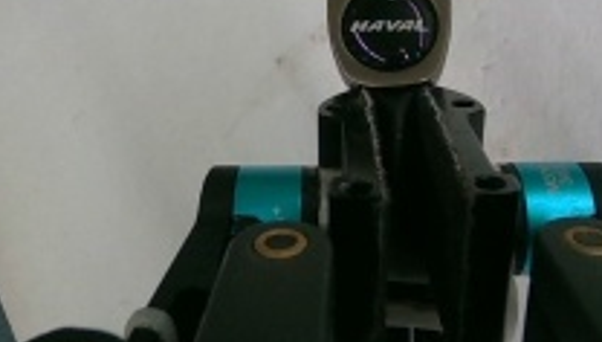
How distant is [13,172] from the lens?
0.258m

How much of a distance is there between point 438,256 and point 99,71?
199 mm

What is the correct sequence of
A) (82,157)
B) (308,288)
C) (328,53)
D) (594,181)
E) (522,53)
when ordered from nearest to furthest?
1. (308,288)
2. (594,181)
3. (522,53)
4. (328,53)
5. (82,157)

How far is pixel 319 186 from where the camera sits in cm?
9.1

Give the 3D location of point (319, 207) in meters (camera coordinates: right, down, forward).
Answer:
(0.003, 0.005, 0.088)

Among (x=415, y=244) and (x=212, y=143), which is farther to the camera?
(x=212, y=143)

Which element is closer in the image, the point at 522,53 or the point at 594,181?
the point at 594,181

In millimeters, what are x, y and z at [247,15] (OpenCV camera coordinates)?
(-20, -60, 240)

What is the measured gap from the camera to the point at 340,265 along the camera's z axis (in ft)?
0.266

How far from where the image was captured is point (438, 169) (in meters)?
0.092

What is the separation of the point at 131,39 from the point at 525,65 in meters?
0.152

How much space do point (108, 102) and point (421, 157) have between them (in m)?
0.178

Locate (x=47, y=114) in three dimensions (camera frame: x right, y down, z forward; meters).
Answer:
(-0.102, -0.023, 0.259)

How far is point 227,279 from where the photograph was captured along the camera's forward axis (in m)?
0.067

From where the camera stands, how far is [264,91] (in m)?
0.232

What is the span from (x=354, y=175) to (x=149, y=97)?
6.94 inches

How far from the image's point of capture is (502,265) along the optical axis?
0.081 meters

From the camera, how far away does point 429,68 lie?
0.351ft

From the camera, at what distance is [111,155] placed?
0.246m

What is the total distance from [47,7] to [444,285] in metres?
0.238

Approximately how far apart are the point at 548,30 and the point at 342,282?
15.9 cm

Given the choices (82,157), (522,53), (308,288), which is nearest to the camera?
(308,288)
